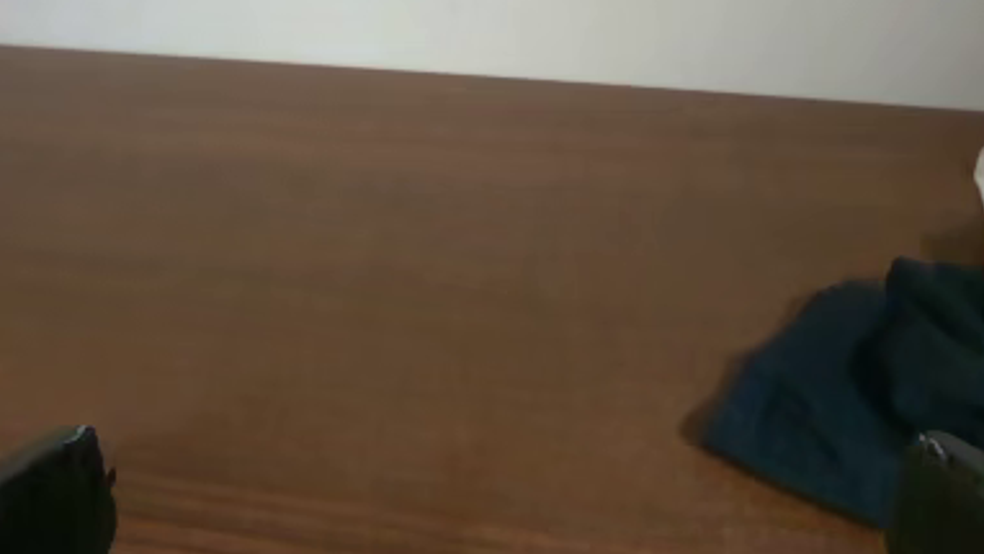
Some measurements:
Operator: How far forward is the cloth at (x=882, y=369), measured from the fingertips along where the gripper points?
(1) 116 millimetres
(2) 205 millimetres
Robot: (2) 205 millimetres
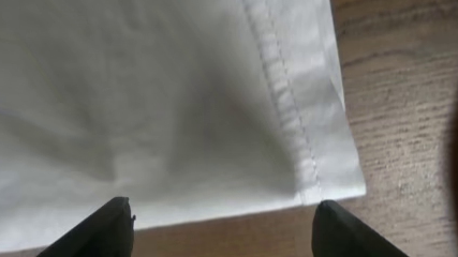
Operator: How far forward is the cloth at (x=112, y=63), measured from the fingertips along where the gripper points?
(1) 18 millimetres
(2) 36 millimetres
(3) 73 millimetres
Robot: (2) 36 millimetres
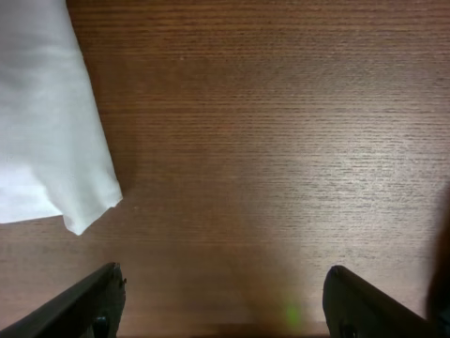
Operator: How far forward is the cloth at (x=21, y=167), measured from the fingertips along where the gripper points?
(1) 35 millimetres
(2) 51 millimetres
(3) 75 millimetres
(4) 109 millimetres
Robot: (4) 109 millimetres
